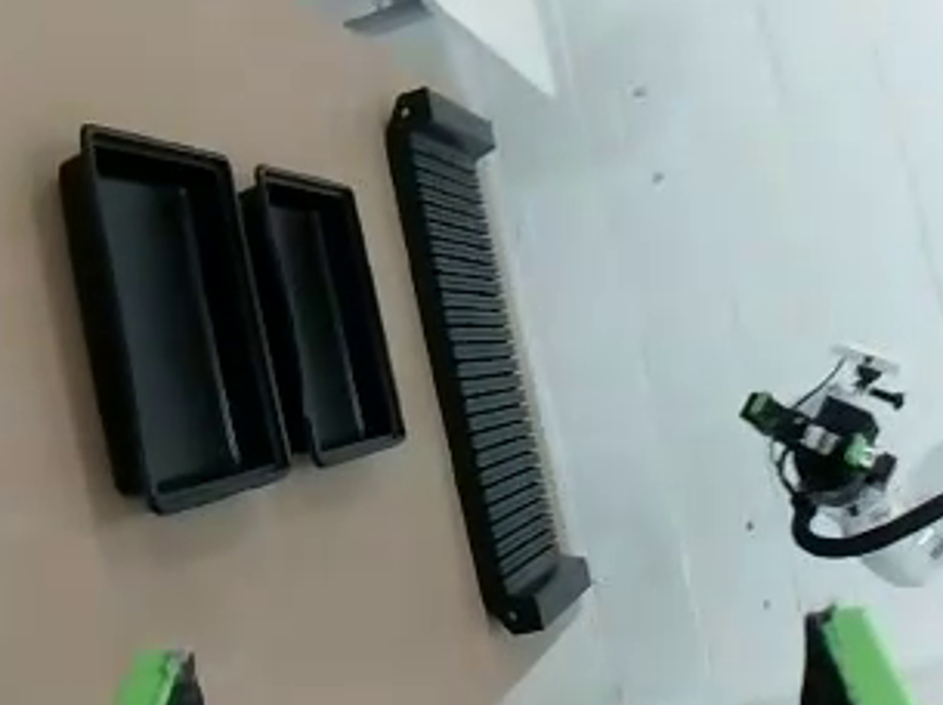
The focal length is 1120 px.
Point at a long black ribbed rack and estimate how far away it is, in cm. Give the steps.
Pixel: (530, 582)
Edges: (427, 91), (543, 626)
Size in the image = √((543 − 427)² + (626 − 91)²) = 547 px
Physical size ≈ 46.1 cm
Distance from the camera = focal length × physical size ÷ size in the image = 1120 × 46.1 ÷ 547 = 94.4 cm
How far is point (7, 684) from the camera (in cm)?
39.7
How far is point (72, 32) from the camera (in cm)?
54.4
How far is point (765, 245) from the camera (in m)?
2.04
